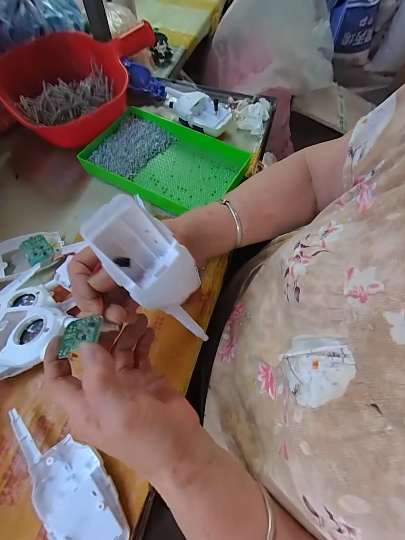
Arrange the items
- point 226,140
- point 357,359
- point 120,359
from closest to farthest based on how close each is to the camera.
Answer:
1. point 357,359
2. point 120,359
3. point 226,140

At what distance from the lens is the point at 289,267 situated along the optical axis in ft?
0.780

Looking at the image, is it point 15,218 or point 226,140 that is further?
point 226,140

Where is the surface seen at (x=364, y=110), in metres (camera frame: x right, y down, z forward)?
(0.974, -0.961, 1.510)

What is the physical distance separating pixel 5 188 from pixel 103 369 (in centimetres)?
41.4

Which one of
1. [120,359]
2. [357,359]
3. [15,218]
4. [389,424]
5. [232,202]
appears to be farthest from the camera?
[15,218]

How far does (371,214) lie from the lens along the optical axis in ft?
0.611

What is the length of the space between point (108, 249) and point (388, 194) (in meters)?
0.215

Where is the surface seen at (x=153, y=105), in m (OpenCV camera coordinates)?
(-0.098, -0.333, 0.513)

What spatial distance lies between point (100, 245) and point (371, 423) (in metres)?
0.212

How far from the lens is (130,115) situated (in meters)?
0.444

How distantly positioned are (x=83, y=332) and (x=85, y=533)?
0.189 metres

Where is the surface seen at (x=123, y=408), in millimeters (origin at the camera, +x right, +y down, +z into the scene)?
(-50, 89, 161)

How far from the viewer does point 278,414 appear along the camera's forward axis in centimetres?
22.6

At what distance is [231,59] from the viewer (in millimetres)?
833

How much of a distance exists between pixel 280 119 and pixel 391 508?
1.147m

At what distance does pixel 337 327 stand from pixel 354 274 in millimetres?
41

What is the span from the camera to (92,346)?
6.87 inches

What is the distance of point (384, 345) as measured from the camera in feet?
0.509

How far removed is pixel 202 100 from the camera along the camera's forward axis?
472 millimetres

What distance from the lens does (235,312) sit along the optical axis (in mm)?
326

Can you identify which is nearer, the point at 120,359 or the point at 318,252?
the point at 318,252

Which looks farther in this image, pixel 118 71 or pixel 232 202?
pixel 118 71
